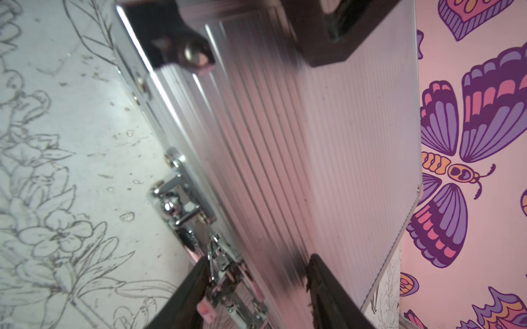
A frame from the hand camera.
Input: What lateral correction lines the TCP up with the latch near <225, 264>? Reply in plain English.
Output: The sideways correction needed to align the end effector with the latch near <225, 264> is 1.7 centimeters left.
